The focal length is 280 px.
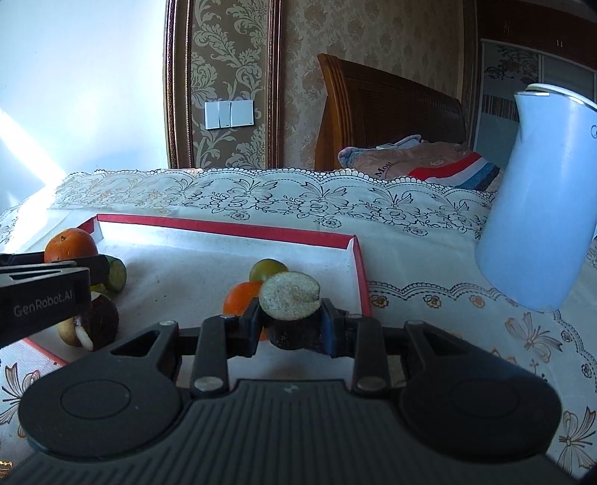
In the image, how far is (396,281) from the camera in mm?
253

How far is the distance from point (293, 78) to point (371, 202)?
2.571ft

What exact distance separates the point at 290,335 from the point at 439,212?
1.257ft

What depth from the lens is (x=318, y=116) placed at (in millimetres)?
1114

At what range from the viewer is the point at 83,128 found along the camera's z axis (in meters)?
0.610

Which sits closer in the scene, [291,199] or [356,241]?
[356,241]

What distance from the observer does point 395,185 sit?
1.606 feet

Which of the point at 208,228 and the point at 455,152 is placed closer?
the point at 208,228

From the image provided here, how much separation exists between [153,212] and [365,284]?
1.050 ft

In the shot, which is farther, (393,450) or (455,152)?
(455,152)

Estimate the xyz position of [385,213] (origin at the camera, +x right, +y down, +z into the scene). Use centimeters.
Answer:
(14.1, -3.4, 39.6)

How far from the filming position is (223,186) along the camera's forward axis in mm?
468

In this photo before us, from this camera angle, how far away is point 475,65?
6.504 ft

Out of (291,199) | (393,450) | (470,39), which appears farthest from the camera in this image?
(470,39)

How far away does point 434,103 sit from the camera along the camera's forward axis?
5.160 ft

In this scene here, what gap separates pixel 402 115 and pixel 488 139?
2.153 m

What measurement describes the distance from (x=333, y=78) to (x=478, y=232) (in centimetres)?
89.7

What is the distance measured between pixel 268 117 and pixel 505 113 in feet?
9.897

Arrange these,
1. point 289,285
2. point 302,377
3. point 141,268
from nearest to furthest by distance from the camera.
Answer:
point 289,285, point 302,377, point 141,268

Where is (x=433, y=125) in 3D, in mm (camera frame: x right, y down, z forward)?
(947, -741, 1576)

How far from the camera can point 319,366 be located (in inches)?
6.75

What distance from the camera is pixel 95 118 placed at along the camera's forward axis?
61.9 centimetres

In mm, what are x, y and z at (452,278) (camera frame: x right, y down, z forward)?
(170, 44, 255)
